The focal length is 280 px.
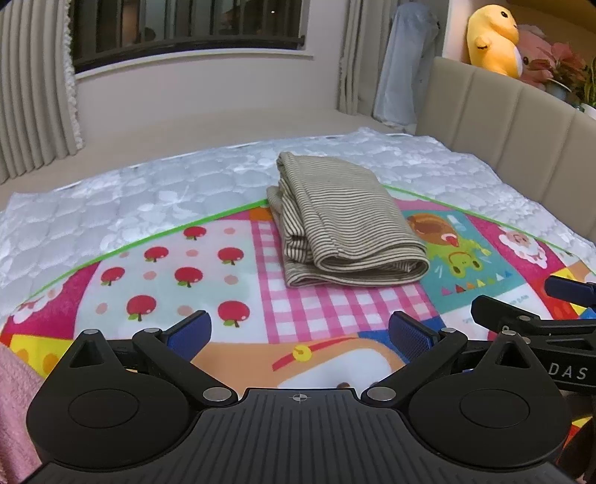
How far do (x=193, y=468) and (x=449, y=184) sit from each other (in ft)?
2.195

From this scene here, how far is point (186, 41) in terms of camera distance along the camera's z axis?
103.0cm

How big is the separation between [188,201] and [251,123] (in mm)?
906

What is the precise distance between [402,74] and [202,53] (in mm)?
1110

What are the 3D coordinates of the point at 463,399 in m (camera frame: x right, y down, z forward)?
(0.040, 0.038, 0.051)

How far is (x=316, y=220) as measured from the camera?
285 mm

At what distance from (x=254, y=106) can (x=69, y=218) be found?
1.271m

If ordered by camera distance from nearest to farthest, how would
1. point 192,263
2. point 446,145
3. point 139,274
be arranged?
point 139,274 < point 192,263 < point 446,145

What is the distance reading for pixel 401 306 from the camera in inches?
11.31

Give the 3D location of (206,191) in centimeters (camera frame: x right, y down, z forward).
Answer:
(-15.3, -8.8, 44.2)

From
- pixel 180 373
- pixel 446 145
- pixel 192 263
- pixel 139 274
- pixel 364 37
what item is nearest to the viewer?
pixel 180 373

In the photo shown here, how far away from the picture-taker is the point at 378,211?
1.028 feet

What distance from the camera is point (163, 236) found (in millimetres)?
325

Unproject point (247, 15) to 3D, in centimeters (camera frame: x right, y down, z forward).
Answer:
(-27.8, -124.3, 111.1)

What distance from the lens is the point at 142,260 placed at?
280 mm

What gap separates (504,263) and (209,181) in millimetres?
516

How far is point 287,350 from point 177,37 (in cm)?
147.9

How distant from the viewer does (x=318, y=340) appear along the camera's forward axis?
244 mm

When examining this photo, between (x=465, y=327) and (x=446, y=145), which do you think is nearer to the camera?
(x=465, y=327)

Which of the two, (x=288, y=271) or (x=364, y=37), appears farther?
(x=364, y=37)

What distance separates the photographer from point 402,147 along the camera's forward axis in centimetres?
71.4

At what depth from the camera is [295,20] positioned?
3.953 feet
